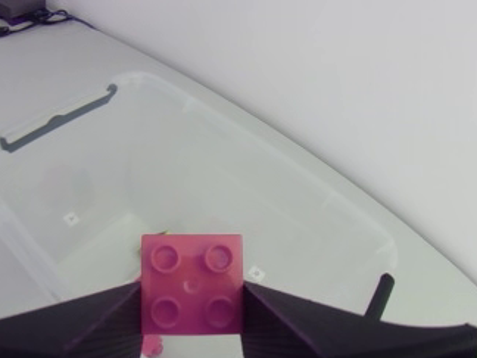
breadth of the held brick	2.9cm
